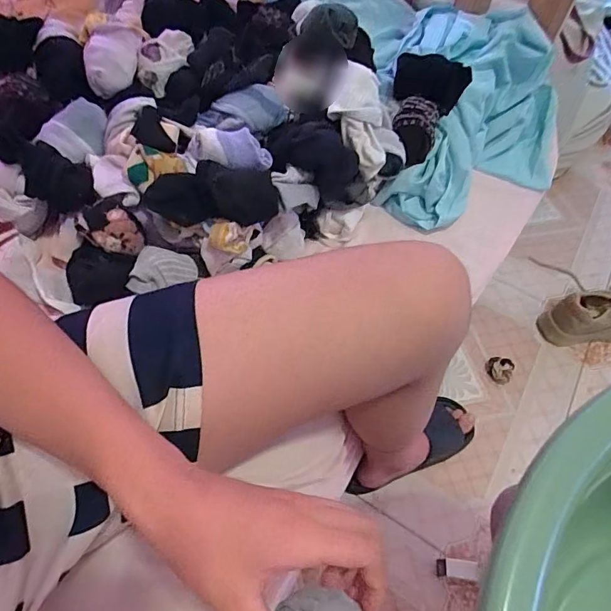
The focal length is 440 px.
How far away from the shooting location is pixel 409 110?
0.584 metres

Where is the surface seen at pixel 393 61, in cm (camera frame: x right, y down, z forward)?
(14.1, -39.3, 70.2)

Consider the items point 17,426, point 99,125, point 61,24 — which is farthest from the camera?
point 61,24

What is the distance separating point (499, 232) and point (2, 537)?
705 mm

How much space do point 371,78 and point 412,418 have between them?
425mm

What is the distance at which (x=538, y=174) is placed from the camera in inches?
28.08

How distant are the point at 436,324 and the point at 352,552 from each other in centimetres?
16.9

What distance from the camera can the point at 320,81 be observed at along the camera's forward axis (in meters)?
0.612

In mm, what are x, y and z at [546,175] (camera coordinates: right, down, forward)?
(395, -213, 716)

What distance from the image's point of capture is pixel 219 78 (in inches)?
22.56

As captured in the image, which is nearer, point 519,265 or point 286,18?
point 286,18

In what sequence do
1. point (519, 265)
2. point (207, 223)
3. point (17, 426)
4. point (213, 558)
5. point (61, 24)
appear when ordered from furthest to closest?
1. point (519, 265)
2. point (61, 24)
3. point (207, 223)
4. point (17, 426)
5. point (213, 558)

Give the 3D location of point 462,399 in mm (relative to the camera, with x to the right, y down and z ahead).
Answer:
(318, 191, 883)

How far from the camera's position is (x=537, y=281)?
1054 mm

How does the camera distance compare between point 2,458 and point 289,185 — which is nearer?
point 2,458

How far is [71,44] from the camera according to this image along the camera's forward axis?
618 millimetres

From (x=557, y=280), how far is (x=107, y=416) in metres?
1.075

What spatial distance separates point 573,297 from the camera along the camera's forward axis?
0.914 m

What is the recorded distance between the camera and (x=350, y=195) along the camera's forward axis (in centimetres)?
56.7

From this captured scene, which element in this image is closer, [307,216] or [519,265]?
[307,216]

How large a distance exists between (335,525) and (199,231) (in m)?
0.368

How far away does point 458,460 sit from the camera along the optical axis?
0.806 metres

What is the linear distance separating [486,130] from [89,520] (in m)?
0.685
